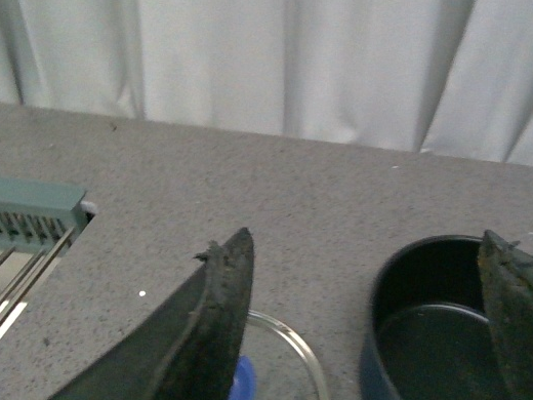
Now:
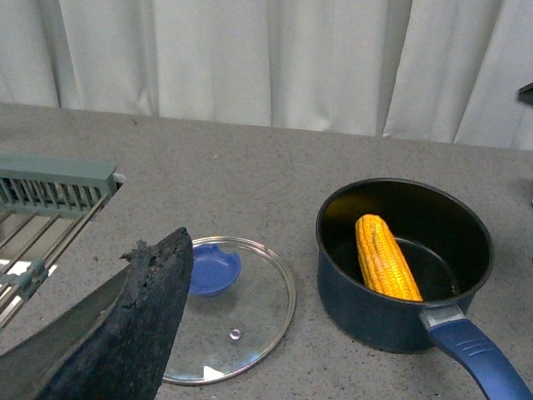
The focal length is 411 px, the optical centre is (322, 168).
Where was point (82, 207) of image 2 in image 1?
[43, 239]
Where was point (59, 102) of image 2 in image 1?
[21, 97]
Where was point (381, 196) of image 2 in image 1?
[448, 260]
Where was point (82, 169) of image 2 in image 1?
[41, 195]
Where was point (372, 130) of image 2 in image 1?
[408, 144]
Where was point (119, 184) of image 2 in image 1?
[90, 215]
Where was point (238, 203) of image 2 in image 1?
hidden
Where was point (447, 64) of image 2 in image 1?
[511, 67]
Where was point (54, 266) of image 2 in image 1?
out of view
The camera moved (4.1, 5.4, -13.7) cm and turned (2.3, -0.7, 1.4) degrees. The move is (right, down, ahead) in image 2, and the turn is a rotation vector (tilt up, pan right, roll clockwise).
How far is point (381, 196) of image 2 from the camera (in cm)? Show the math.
Same point in image 1: (448, 260)
Lens distortion: small
Without the rotation = (448, 260) rotated by (-2.3, 0.7, -1.4) degrees = (457, 275)
Shift in y = 275 - 196 = 79 px
Pixels from centre = 275 - 168 = 107 px
Depth = (focal length · move down - pixels from centre · move ahead) / shift = (411 · 5.4 - 107 · (-13.7)) / 79 = (2219.4 - (-1465.9)) / 79 = 3685.3 / 79 = 46.6 cm
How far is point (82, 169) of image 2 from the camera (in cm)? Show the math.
Same point in image 1: (41, 195)
Lens distortion: small
Without the rotation = (41, 195) rotated by (-2.3, 0.7, -1.4) degrees = (48, 218)
Shift in y = 218 - 169 = 49 px
Pixels from centre = 218 - 168 = 50 px
Depth = (focal length · move down - pixels from centre · move ahead) / shift = (411 · 5.4 - 50 · (-13.7)) / 49 = (2219.4 - (-685)) / 49 = 2904.4 / 49 = 59.3 cm
